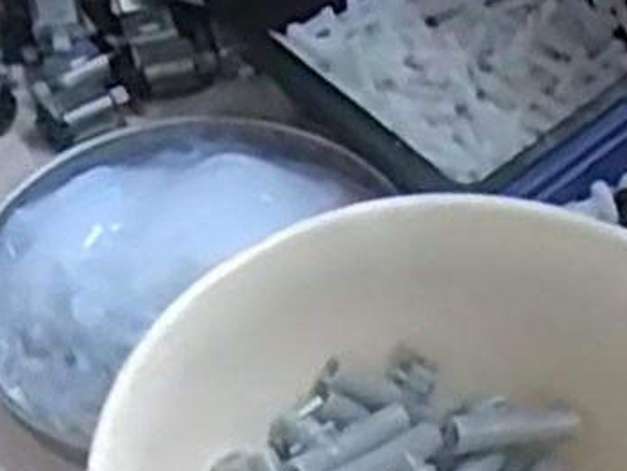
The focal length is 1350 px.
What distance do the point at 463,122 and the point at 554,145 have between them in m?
0.07

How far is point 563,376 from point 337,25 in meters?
0.19

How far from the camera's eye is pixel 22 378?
0.44 m

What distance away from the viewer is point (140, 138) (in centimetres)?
49.0

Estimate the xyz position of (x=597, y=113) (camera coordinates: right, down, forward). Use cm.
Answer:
(8.8, -3.8, 42.0)

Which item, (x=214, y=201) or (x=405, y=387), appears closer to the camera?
(x=405, y=387)

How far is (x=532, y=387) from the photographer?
377 mm

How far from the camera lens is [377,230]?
358mm

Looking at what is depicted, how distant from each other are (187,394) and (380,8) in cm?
22.2

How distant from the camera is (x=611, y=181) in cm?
41.8

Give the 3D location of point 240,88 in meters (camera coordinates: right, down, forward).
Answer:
(-0.027, -0.056, 0.528)

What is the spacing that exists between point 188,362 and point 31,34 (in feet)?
0.72

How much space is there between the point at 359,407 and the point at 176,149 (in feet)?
0.49

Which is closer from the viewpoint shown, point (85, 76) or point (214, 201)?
point (214, 201)

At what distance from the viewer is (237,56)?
529 millimetres

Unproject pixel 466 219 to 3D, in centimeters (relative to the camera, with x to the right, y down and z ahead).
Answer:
(4.1, -0.4, 36.0)

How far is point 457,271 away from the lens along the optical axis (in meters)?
0.37

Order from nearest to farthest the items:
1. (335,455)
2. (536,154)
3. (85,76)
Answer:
(335,455), (536,154), (85,76)

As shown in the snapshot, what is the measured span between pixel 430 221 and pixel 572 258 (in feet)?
0.13

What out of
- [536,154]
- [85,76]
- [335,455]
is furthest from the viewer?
[85,76]

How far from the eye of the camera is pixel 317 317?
0.36m

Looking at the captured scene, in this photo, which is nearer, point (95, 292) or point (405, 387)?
point (405, 387)

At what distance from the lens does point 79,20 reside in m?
0.53
